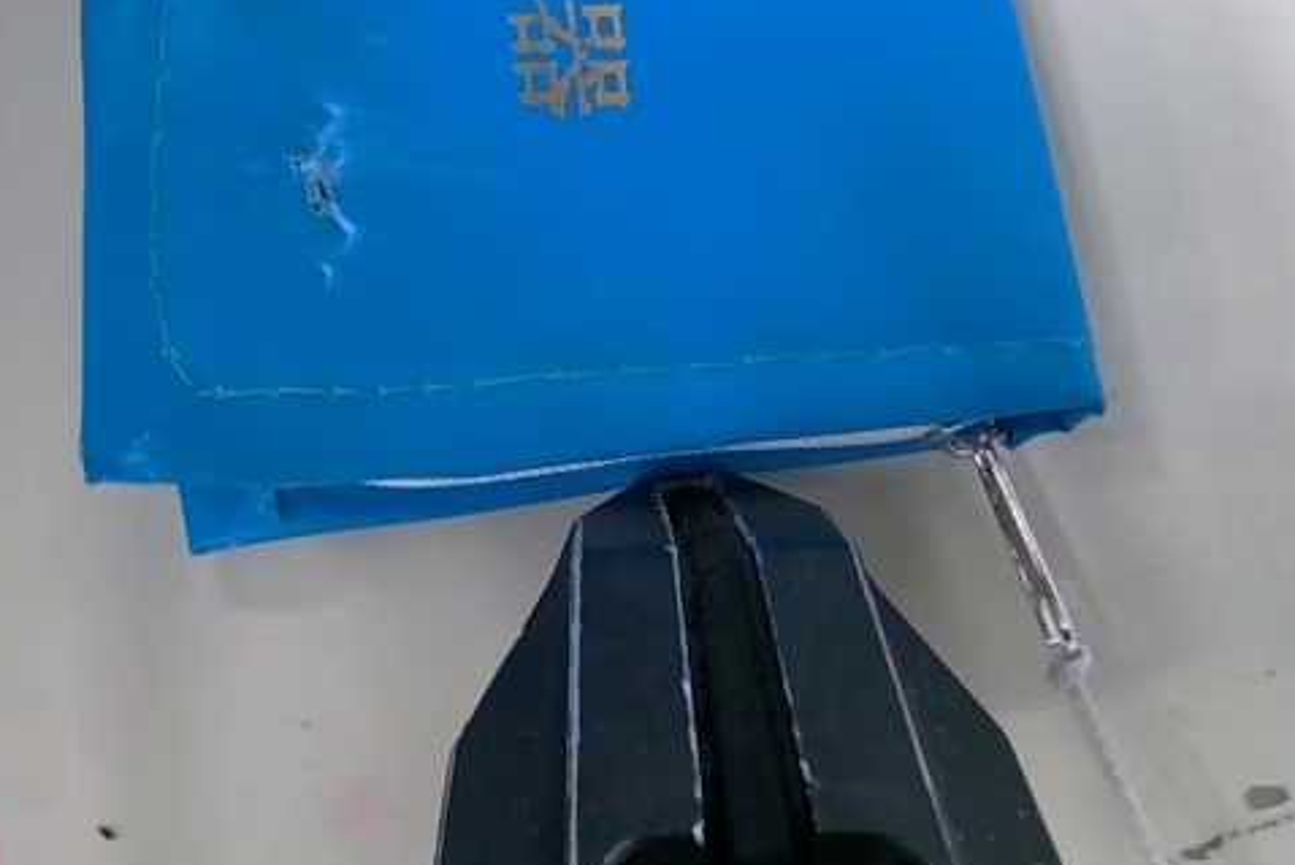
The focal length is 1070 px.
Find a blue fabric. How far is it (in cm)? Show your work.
Position in the image: (470, 191)
Edges: (88, 173), (1052, 173)
Span in pixels = 1052 - 88 = 964 px
Actual span: about 8.5 cm
Distance = focal length * actual span / span in pixels = 1070 * 8.5 / 964 = 9.4 cm
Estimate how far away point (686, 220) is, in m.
0.092
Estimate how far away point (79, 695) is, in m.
0.096
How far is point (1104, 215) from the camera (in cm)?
10.9
